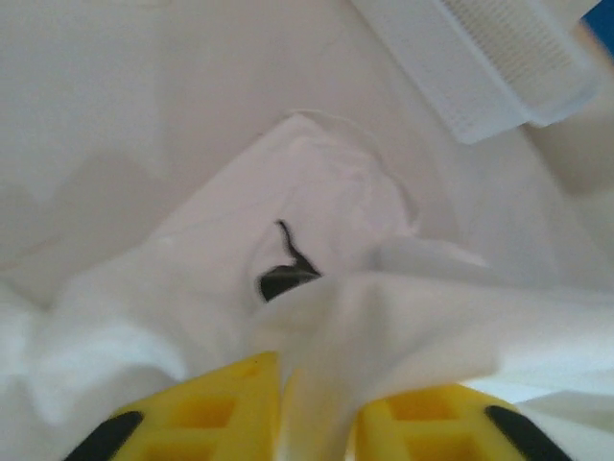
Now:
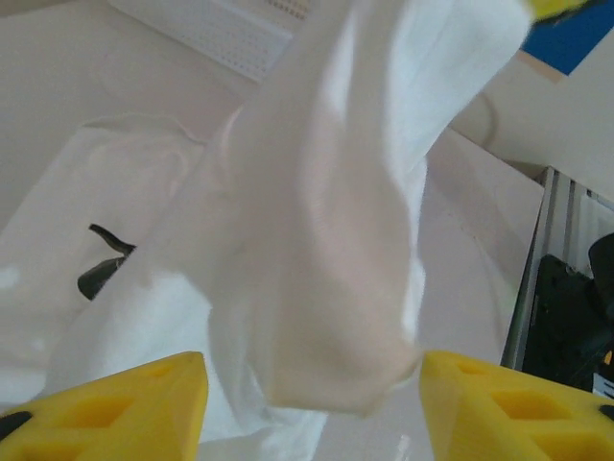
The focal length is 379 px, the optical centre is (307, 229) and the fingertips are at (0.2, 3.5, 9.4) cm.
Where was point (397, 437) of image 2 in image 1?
out of view
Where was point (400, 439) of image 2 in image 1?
out of view
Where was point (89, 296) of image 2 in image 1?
[265, 299]
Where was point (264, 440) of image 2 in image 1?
out of view
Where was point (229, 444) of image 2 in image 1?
out of view
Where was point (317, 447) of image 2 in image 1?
out of view
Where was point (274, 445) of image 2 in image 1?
out of view
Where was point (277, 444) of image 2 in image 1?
out of view
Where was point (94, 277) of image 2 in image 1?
[273, 282]
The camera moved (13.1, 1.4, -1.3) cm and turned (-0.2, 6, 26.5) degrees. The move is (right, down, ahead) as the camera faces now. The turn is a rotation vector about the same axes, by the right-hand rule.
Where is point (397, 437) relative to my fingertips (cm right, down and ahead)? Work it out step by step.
Same point in image 1: out of view, so can't triangulate
Depth ~ 30.7 cm
Right of the camera ~ 7.4 cm
Down from the camera ~ 17.0 cm
Offset = (right, down, depth) - fingertips = (7.4, 17.0, 30.7) - (0.2, 3.5, 9.4) = (7.2, 13.5, 21.3) cm
Is that point where the fingertips would close? no
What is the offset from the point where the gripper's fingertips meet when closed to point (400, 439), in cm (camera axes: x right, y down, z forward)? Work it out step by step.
Same point in image 1: out of view, so can't triangulate
Depth ~ 30.6 cm
Right of the camera ~ 7.6 cm
Down from the camera ~ 17.1 cm
Offset = (right, down, depth) - fingertips = (7.6, 17.1, 30.6) - (0.2, 3.5, 9.4) = (7.4, 13.6, 21.2) cm
Is that point where the fingertips would close? no
